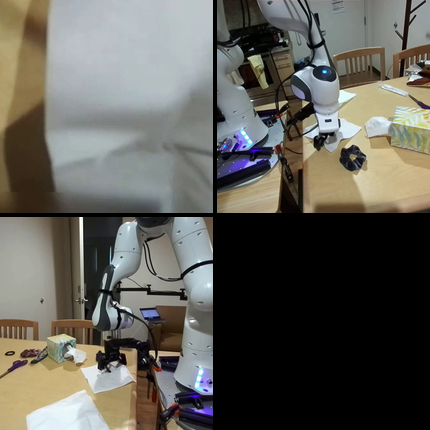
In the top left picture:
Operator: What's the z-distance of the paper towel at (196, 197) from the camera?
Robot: It's roughly 14.4 centimeters from the lens.
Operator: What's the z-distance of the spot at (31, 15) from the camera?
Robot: It's roughly 14.0 centimeters from the lens.
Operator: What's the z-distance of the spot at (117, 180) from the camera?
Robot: It's roughly 14.0 centimeters from the lens.
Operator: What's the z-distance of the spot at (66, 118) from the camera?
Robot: It's roughly 13.7 centimeters from the lens.
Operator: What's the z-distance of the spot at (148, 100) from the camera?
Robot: It's roughly 13.8 centimeters from the lens.
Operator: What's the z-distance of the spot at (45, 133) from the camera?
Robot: It's roughly 14.3 centimeters from the lens.
